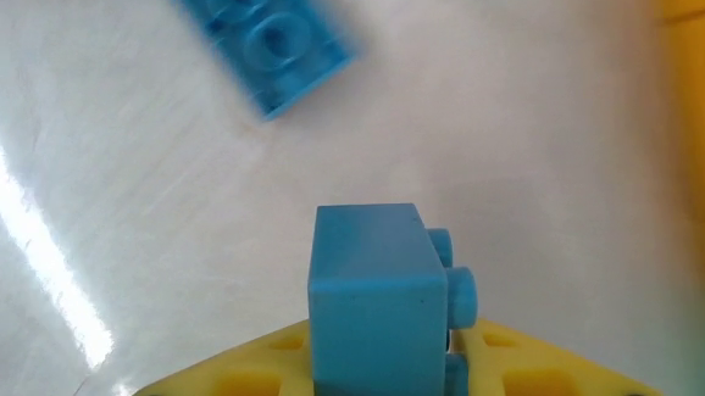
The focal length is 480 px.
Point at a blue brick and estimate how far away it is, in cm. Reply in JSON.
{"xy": [372, 293], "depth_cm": 6.5}
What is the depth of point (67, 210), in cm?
14.2
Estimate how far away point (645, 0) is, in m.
0.181
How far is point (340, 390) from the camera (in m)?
0.065
